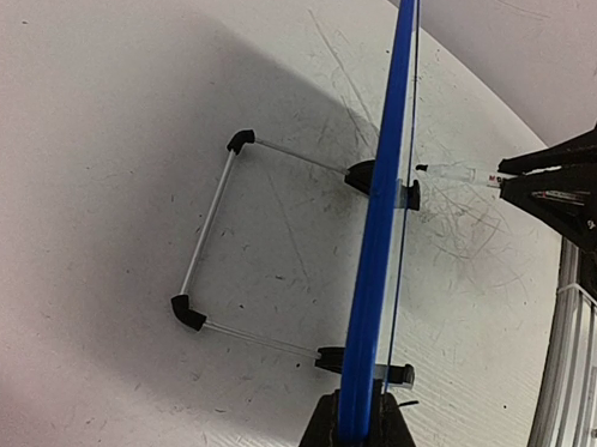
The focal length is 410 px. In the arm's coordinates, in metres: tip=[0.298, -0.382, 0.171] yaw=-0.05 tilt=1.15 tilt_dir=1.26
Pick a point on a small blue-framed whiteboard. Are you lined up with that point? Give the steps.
Small blue-framed whiteboard: pixel (377, 285)
Going straight down, the gripper lands at: (223, 427)
Offset right in the picture ≈ -0.014 m, ignoring height (the point only appears right of the landing spot because of the viewpoint)
Offset up in the picture ≈ 0.018 m
Picture right, in the arm's axes = (cos(yaw), sin(yaw)) = (cos(-0.05), sin(-0.05)) = (0.999, -0.050)
Picture up, in the arm's axes = (-sin(yaw), cos(yaw)) = (0.050, 0.999)
Move = offset right × picture right + offset up × picture up = -0.014 × (0.999, -0.050) + 0.018 × (0.050, 0.999) = (-0.013, 0.019) m
New position = tip + move = (0.298, -0.382) + (-0.013, 0.019) = (0.285, -0.363) m
Distance to move = √((-0.013)² + 0.019²) = 0.023 m
Lined up (within 0.02 m)? 0.023 ≥ 0.02, so no
